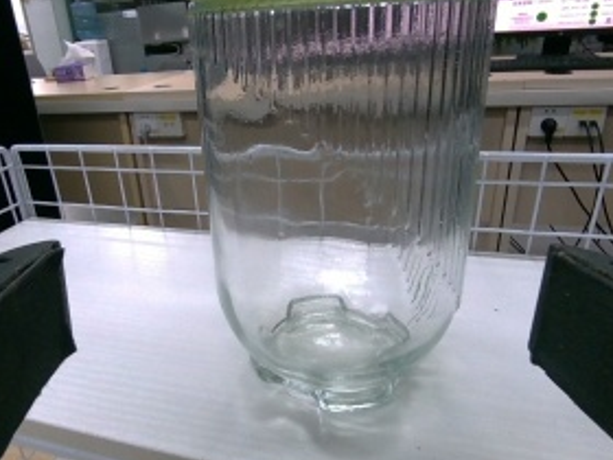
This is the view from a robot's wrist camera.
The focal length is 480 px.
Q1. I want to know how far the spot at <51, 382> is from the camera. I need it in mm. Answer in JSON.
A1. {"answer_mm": 163}

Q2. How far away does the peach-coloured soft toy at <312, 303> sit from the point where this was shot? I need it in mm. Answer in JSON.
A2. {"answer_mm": null}

